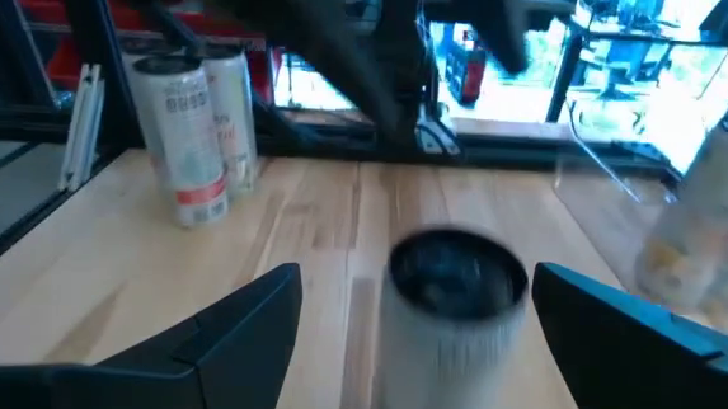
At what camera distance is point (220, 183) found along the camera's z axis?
0.426 metres

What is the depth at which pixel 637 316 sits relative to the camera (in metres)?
0.071

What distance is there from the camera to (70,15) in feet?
1.542

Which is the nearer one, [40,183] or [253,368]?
[253,368]

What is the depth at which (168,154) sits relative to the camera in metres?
0.383

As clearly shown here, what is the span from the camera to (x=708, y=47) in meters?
2.010

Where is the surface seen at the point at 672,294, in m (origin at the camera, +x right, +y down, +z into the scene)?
(0.272, 0.079, 0.347)

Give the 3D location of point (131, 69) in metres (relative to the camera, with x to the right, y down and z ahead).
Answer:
(-0.197, -0.115, 0.359)

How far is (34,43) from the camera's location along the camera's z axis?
2.208 metres

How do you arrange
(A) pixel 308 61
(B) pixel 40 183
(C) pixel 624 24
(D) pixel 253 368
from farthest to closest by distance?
(C) pixel 624 24 → (B) pixel 40 183 → (A) pixel 308 61 → (D) pixel 253 368

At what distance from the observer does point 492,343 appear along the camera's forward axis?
0.457 feet

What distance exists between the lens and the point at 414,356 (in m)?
0.146

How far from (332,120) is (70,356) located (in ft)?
1.454

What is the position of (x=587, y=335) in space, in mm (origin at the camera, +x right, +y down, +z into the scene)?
(45, 27, 81)

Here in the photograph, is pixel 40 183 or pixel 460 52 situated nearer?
pixel 40 183

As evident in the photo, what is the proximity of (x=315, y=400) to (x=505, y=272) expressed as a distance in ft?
0.598

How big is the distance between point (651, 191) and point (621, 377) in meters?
0.570

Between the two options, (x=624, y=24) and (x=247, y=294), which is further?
(x=624, y=24)

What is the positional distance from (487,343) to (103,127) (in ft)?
1.798

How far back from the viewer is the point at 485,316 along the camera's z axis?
139 millimetres

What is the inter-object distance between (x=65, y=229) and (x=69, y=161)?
0.107m

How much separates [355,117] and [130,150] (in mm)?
317

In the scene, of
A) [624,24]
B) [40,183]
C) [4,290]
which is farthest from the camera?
[624,24]
